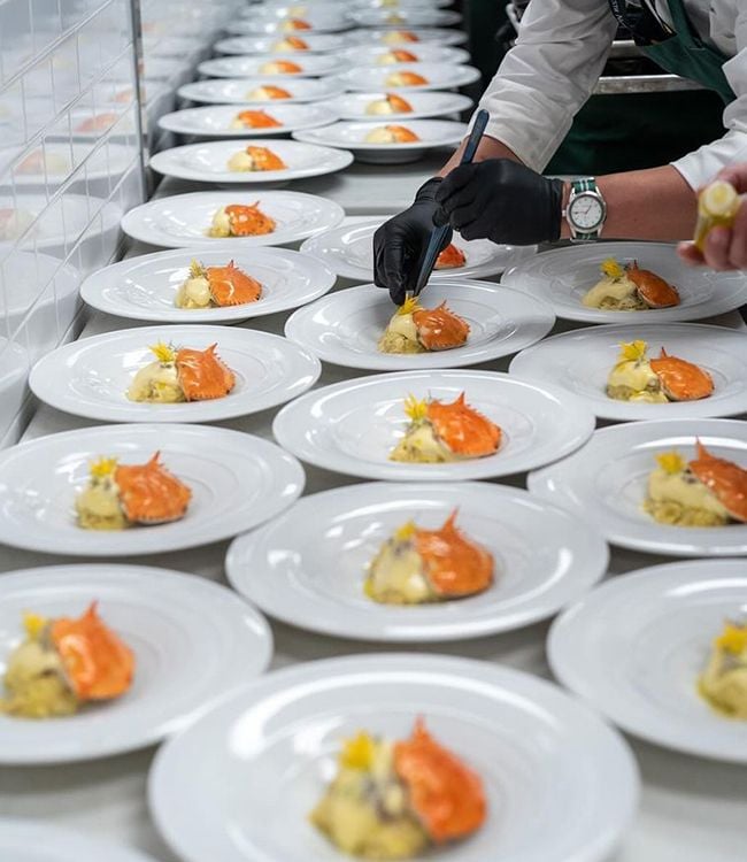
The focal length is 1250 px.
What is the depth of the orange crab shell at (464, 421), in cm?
179.0
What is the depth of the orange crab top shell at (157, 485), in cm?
161.0
